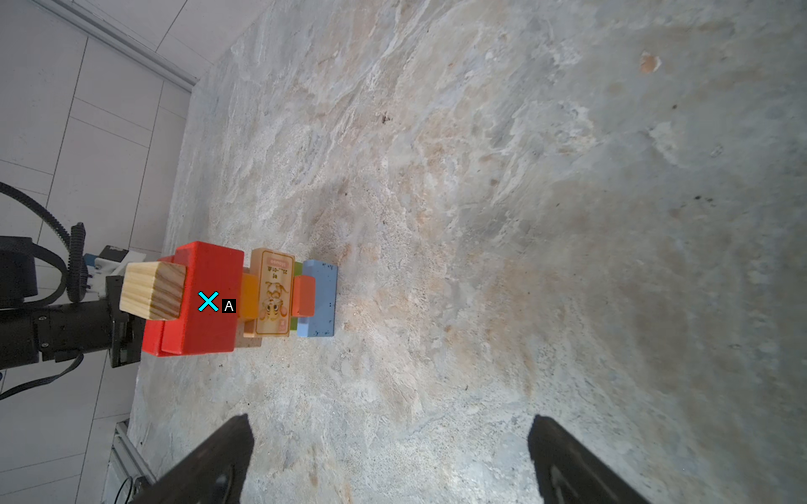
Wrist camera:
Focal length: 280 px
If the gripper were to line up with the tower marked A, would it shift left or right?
left
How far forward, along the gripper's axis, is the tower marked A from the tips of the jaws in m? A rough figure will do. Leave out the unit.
0.08
